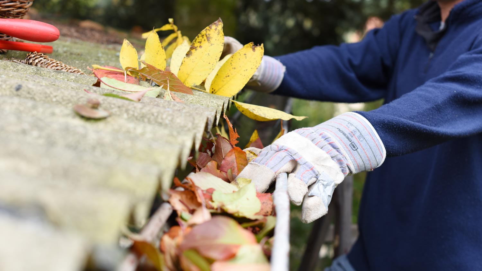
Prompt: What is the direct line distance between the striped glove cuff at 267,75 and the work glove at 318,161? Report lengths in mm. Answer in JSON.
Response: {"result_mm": 443}

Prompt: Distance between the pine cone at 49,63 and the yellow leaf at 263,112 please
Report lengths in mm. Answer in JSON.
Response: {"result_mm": 346}

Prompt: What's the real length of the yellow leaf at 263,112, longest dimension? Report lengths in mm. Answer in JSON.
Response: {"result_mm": 118}

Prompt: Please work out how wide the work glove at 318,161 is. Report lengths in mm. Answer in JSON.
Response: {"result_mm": 121}

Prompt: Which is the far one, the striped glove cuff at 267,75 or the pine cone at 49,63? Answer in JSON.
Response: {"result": "striped glove cuff"}

